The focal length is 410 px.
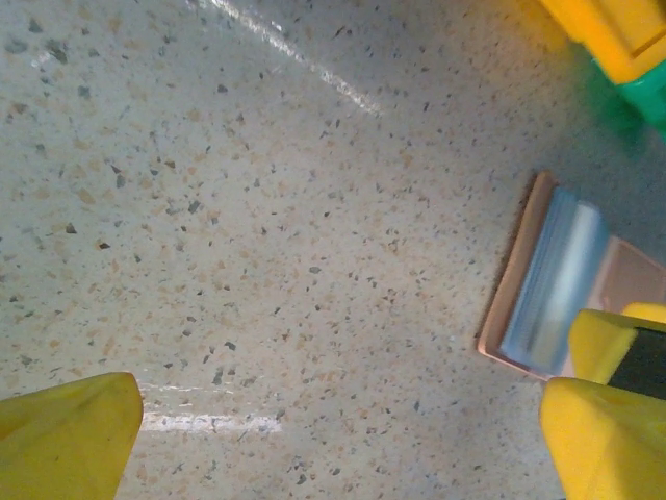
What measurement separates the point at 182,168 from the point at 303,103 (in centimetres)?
4.5

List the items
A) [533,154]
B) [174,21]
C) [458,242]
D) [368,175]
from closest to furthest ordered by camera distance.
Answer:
[174,21]
[368,175]
[458,242]
[533,154]

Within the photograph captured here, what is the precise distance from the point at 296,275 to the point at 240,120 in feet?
0.175

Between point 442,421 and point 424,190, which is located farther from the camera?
point 442,421

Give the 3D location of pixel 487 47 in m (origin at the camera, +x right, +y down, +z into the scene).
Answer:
(0.071, -0.092, 0.183)

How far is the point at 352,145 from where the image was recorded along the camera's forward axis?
147mm

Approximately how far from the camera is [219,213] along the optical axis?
12.2 centimetres

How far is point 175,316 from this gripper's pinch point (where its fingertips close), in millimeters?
55

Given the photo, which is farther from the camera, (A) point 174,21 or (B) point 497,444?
(B) point 497,444

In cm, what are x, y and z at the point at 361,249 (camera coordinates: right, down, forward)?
(1.1, 0.0, 15.5)

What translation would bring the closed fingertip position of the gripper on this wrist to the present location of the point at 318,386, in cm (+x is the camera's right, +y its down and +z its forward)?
(-0.7, 1.7, 5.9)

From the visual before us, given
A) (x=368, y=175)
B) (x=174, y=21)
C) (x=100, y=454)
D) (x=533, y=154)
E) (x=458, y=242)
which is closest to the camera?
(x=100, y=454)

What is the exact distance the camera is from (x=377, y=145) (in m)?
0.153

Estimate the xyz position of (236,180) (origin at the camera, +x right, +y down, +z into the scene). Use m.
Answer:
(-0.029, -0.021, 0.123)

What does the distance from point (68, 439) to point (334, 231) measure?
9.8 centimetres

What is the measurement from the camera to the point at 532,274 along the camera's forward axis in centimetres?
22.2

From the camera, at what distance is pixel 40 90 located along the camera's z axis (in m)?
0.093

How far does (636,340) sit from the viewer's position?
0.450 ft

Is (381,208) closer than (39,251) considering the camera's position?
No

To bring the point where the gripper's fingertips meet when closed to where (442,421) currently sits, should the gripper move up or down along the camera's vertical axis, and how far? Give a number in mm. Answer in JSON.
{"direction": "down", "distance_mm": 51}

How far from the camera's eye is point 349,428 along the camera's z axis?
16.4 cm

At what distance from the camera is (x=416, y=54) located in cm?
15.9

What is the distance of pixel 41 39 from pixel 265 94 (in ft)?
0.186

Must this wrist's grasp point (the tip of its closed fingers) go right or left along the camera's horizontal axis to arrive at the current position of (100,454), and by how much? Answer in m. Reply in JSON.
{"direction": "left", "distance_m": 0.048}

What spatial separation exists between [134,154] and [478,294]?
0.165 metres

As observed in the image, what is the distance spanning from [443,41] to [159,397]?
16.9 cm

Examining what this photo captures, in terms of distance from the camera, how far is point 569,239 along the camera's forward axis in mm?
239
